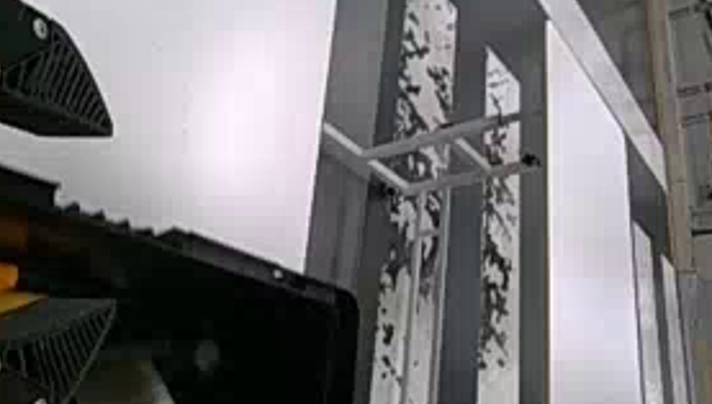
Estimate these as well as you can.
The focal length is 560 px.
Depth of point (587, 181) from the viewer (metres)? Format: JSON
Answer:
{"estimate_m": 1.358}
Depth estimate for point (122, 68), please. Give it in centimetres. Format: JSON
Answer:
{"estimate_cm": 42.3}
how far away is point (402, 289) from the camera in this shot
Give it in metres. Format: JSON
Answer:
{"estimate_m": 2.013}
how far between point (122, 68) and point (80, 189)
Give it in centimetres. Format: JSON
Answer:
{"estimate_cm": 10.7}
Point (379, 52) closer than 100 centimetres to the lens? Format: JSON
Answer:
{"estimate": false}
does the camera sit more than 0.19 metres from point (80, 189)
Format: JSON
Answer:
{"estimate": true}
